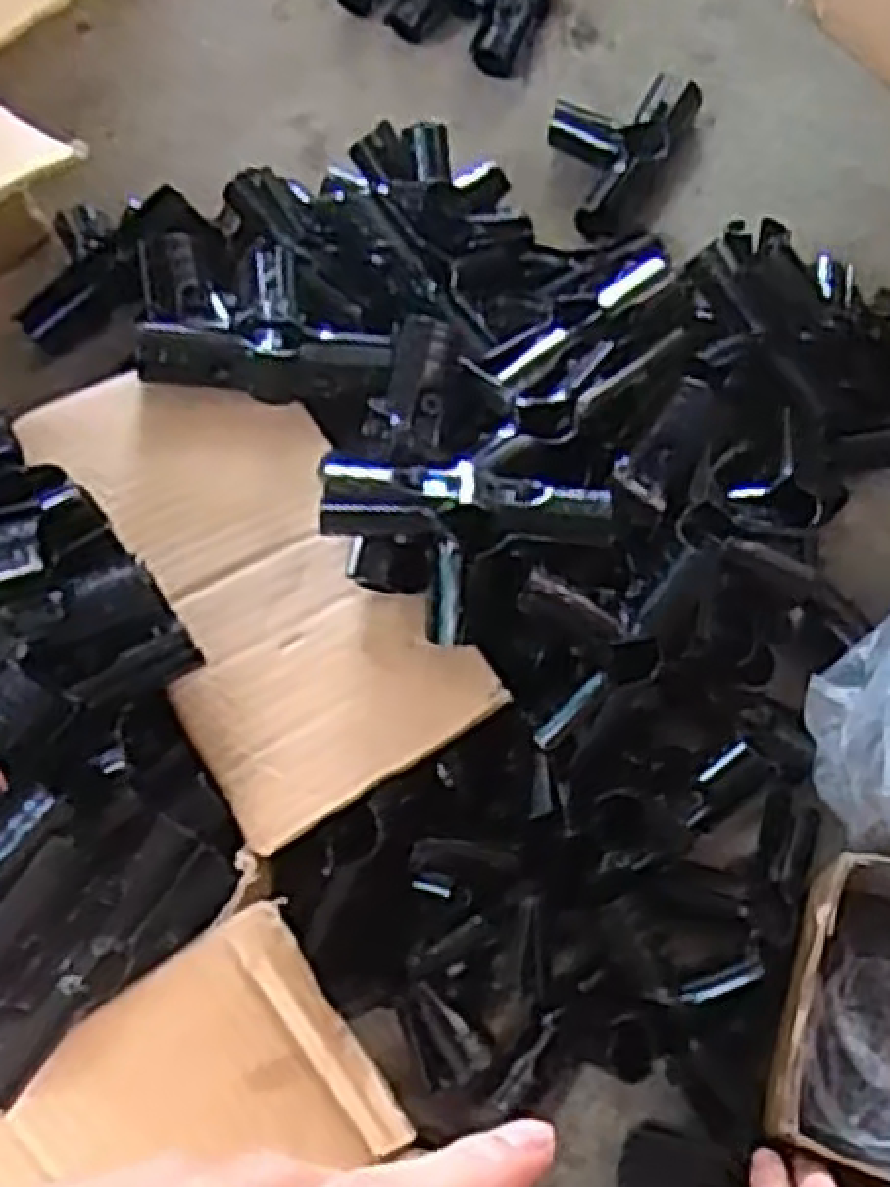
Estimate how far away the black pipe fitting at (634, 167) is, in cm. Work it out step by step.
Edges: (547, 140), (703, 99)
Physical size ≈ 11.1 cm
Size in the image = √((703 - 547)² + (140 - 99)²) = 161 px
Focal length ≈ 1250 px
Distance from the camera = focal length × physical size / size in the image = 1250 × 11.1 / 161 = 86.2 cm
